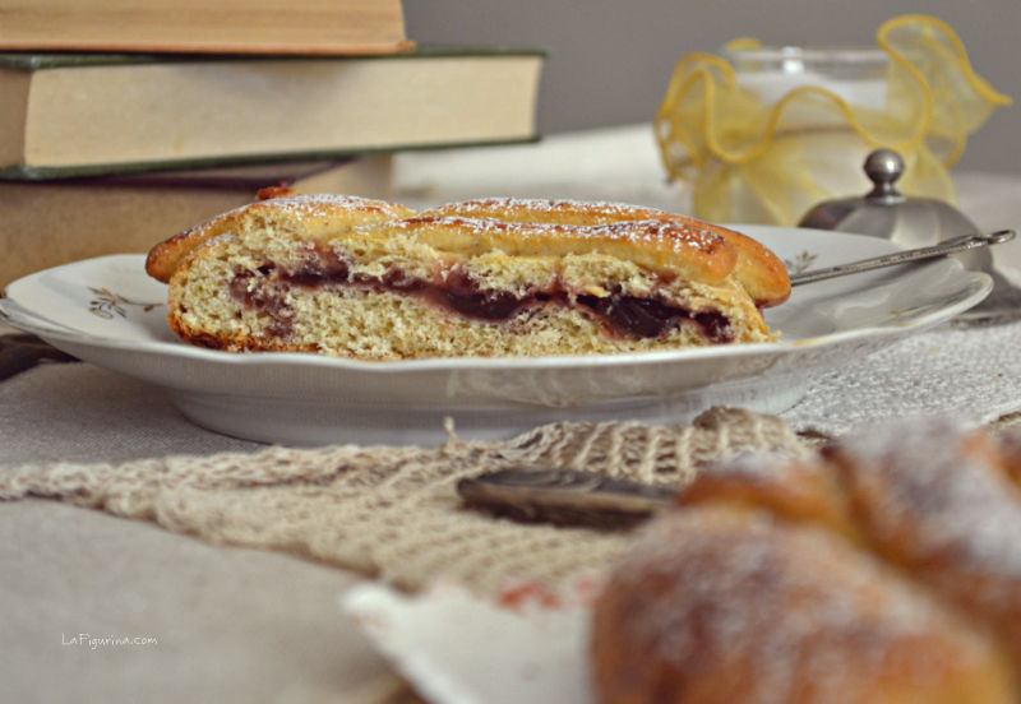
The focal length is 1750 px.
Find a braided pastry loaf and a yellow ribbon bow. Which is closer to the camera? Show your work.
Braided pastry loaf: pixel (463, 277), depth ≈ 37.3 cm
Yellow ribbon bow: pixel (819, 123), depth ≈ 56.9 cm
Compare the depths: 37.3 < 56.9
Closer to the camera: braided pastry loaf
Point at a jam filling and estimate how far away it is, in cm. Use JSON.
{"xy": [467, 297], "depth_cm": 37.4}
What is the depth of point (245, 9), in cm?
49.9
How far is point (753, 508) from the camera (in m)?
0.244
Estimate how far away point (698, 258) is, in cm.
36.0
